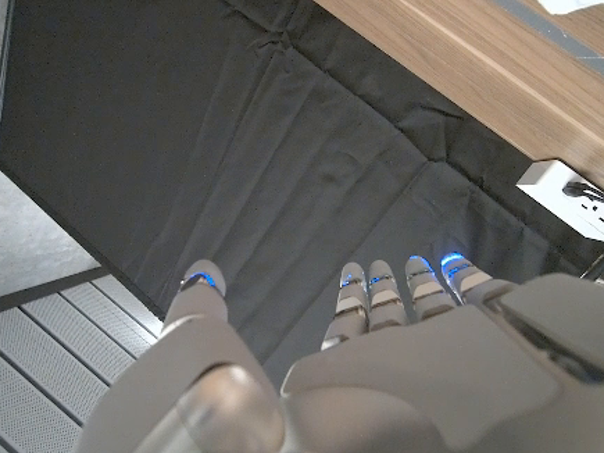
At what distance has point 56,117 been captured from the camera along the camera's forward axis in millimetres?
937

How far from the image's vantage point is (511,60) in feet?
1.141

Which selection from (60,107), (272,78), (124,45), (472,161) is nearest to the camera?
(472,161)

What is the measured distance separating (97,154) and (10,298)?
3.639 ft

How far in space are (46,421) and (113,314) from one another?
650mm

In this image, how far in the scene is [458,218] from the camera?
0.640 m

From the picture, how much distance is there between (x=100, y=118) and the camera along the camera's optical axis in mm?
882

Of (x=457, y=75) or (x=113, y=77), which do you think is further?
(x=113, y=77)

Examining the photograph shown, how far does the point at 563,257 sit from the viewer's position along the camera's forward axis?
0.606 metres

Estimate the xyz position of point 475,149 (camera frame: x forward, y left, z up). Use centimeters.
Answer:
(61.4, -34.2, 13.7)

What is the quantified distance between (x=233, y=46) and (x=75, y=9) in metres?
0.484

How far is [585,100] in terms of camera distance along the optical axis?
0.324 meters

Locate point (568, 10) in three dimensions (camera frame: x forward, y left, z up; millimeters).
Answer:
(212, -176, 130)

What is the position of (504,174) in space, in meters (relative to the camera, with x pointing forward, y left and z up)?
(0.604, -0.394, 0.091)

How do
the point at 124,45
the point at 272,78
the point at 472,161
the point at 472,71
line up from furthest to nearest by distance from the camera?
1. the point at 124,45
2. the point at 272,78
3. the point at 472,161
4. the point at 472,71

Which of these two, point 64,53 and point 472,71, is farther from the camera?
point 64,53

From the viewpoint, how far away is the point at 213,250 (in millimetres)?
837

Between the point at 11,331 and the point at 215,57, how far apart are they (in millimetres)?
1474

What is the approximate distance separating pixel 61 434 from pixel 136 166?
102.8cm

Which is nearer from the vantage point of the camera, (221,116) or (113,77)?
(221,116)

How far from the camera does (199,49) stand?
29.55 inches

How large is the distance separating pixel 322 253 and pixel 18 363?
141.2cm

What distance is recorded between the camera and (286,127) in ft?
2.378
